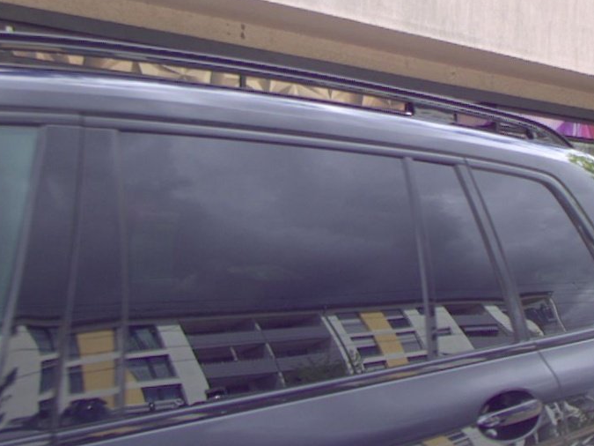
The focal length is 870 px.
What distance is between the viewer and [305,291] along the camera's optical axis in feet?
7.90

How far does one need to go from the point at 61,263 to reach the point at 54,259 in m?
0.02

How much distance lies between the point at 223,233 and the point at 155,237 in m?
0.18

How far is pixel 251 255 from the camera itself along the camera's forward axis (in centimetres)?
166

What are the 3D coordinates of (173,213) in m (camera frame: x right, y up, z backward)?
(-0.23, 0.02, -1.64)

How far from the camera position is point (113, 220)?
1731 mm

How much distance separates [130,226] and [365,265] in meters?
0.78

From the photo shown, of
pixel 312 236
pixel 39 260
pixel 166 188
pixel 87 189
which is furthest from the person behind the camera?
pixel 312 236

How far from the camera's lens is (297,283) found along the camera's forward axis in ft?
7.97

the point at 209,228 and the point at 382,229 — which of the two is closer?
the point at 209,228

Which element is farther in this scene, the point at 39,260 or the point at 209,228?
the point at 209,228

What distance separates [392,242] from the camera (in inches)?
80.9

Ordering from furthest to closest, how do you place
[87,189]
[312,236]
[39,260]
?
[312,236], [87,189], [39,260]

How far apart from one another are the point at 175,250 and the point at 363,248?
0.63 m

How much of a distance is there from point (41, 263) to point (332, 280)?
40.4 inches

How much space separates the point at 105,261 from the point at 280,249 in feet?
1.08

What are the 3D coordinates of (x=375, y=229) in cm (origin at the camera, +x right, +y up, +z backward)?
(18, -2, -201)

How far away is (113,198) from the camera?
1.75 m

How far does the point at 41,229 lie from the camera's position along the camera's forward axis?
144 cm

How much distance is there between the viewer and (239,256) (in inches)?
66.2

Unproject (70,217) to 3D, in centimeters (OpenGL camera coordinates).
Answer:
(-38, 1, -148)

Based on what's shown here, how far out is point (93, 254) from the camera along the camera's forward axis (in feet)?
4.74

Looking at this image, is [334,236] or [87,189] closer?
[87,189]
